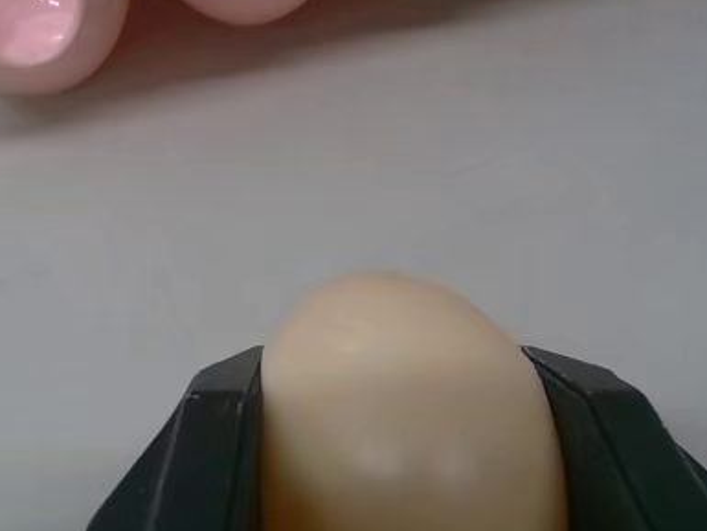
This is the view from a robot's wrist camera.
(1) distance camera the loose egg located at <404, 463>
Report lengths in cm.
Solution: It's roughly 7.6 cm from the lens.
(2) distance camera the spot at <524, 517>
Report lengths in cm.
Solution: It's roughly 7.6 cm from the lens.
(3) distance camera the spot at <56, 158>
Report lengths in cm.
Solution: It's roughly 14.3 cm from the lens.
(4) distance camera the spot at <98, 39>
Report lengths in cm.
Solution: It's roughly 13.9 cm from the lens.
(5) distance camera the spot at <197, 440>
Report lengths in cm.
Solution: It's roughly 7.2 cm from the lens.
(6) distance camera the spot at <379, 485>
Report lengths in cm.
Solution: It's roughly 7.5 cm from the lens.
